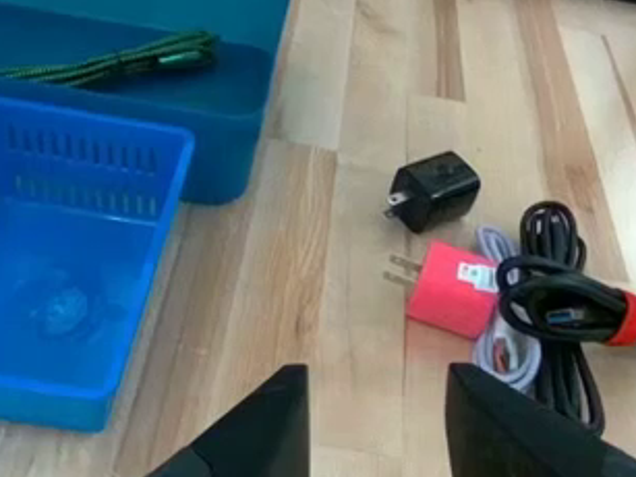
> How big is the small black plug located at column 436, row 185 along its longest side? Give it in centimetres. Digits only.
5.4
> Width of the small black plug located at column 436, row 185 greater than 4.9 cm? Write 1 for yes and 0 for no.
0
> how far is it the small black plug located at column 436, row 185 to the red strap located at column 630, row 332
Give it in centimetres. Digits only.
12.5
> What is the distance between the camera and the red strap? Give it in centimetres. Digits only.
31.6
